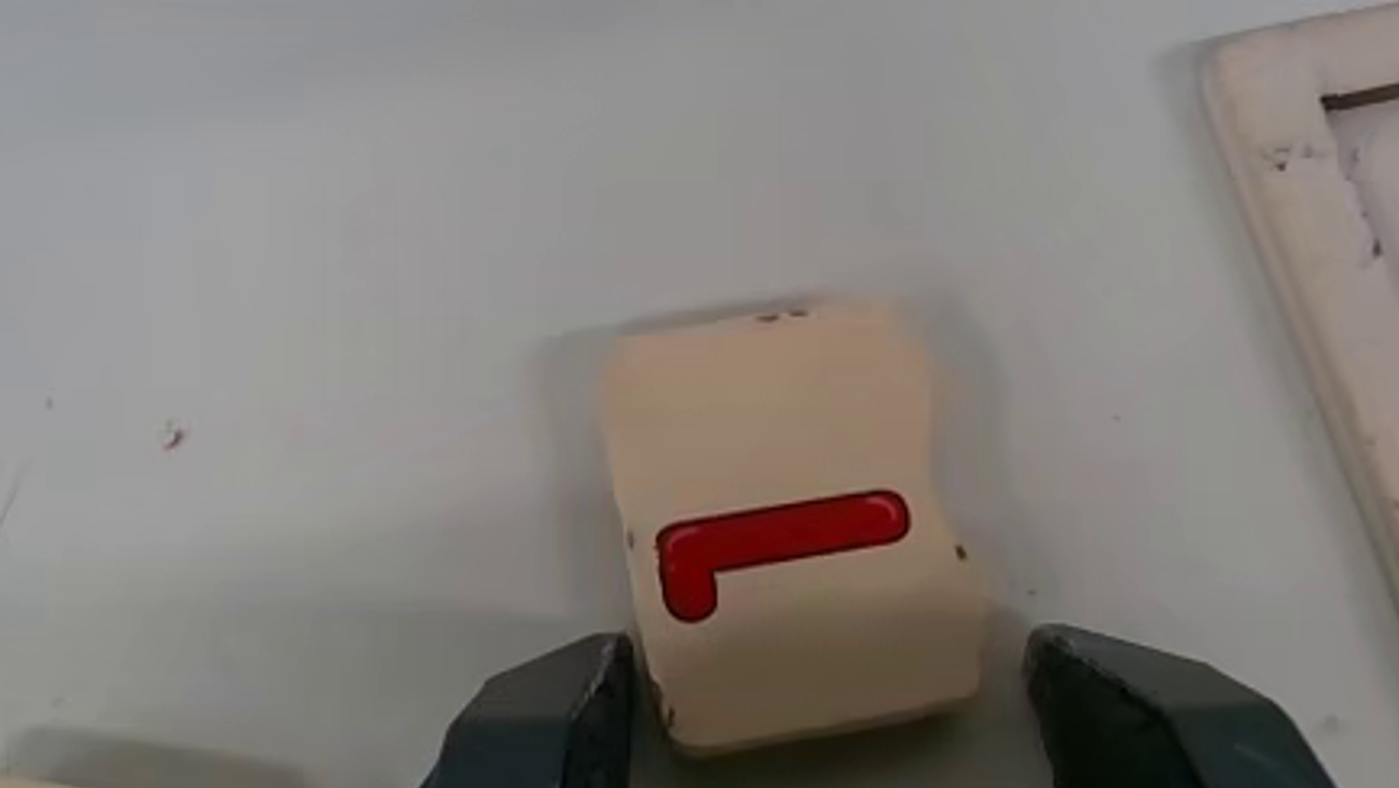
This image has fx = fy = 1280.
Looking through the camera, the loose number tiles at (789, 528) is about 10.3 cm away.
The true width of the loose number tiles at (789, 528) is 2.5 cm.
